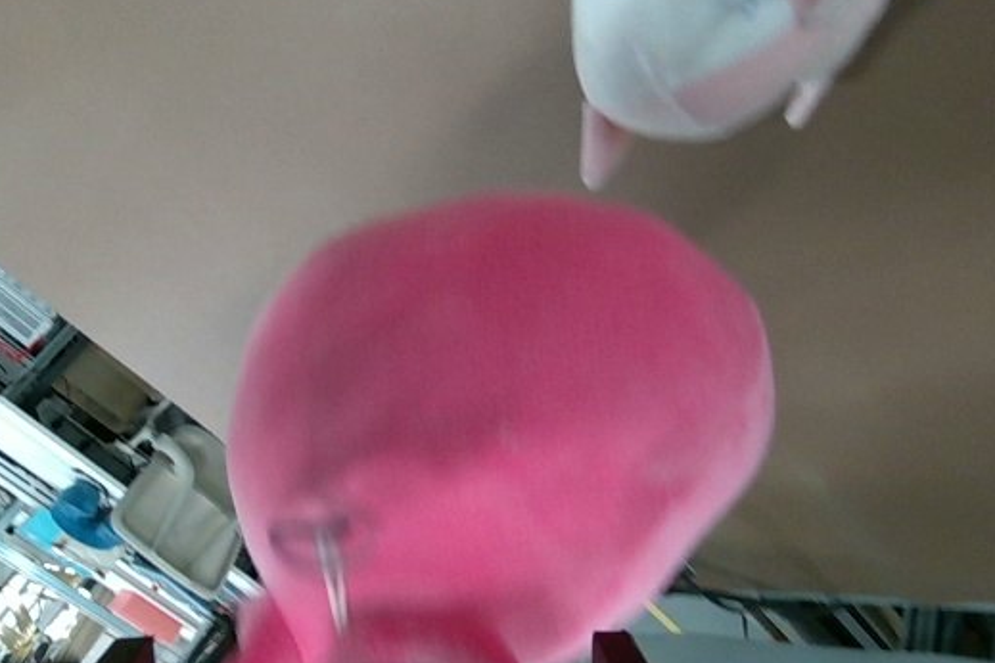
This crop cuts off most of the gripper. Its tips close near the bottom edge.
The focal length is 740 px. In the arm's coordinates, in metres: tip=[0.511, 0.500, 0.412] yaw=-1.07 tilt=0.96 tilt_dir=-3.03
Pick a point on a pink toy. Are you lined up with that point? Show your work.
Pink toy: pixel (503, 411)
Spot straight below the gripper: (685, 74)
Gap right in the picture ≈ -0.005 m
Gap up in the picture ≈ -0.028 m
Picture right, in the arm's axes = (cos(yaw), sin(yaw)) = (cos(-1.07), sin(-1.07)) = (0.480, -0.877)
Picture up, in the arm's axes = (-sin(yaw), cos(yaw)) = (0.877, 0.480)
Move = gap right · picture right + gap up · picture up = -0.005 · (0.480, -0.877) + (-0.028) · (0.877, 0.480) = (-0.027, -0.009) m
Target = tip + move = (0.511, 0.500) + (-0.027, -0.009) = (0.484, 0.491) m
Length of the move = √((-0.027)² + (-0.009)²) = 0.028 m
Lined up (within 0.02 m)? 0.028 ≥ 0.02, so no
